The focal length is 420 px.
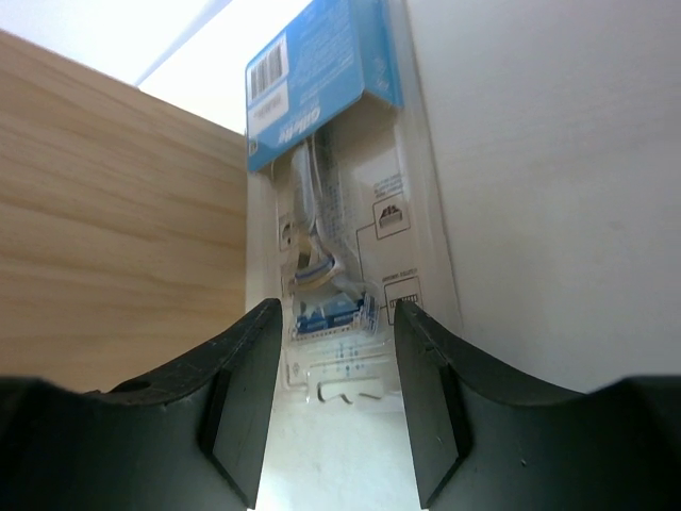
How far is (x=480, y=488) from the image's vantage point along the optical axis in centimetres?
6.4

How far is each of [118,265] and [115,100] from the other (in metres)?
0.07

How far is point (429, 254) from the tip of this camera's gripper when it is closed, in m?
0.04

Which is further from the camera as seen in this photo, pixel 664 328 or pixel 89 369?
pixel 89 369

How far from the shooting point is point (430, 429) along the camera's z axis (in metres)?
0.09

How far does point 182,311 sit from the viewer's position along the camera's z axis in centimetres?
20.1

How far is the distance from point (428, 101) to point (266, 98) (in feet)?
0.27

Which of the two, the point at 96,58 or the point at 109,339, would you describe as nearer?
the point at 109,339

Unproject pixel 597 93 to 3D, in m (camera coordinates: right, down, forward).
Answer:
(0.076, -0.047, 0.122)

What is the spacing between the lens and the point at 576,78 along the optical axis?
4.98 inches

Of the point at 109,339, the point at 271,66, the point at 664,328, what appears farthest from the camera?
the point at 271,66

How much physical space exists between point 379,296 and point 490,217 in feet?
0.17

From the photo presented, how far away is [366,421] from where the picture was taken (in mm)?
160

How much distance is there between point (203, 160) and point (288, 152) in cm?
5.0

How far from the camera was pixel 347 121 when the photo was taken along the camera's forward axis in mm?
189

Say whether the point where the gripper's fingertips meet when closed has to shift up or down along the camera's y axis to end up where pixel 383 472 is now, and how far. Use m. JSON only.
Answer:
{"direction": "down", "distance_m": 0.060}

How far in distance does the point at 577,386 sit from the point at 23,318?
18.5cm

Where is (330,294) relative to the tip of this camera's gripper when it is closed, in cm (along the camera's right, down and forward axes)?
(0.0, -0.2, 2.5)

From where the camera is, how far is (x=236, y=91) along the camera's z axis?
27.8 cm

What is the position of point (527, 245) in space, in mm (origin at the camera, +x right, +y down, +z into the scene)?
(58, -3, 128)

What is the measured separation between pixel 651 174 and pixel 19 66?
0.22m

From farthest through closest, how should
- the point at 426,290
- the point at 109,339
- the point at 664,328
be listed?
the point at 109,339, the point at 426,290, the point at 664,328

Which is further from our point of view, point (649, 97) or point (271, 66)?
point (271, 66)

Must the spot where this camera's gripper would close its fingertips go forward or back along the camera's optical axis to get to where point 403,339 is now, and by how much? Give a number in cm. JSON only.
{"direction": "back", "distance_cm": 2.0}

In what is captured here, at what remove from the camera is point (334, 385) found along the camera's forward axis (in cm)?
17.2

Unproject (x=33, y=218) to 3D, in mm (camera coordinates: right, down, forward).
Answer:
(-115, -13, 157)

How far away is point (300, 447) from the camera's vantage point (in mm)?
180
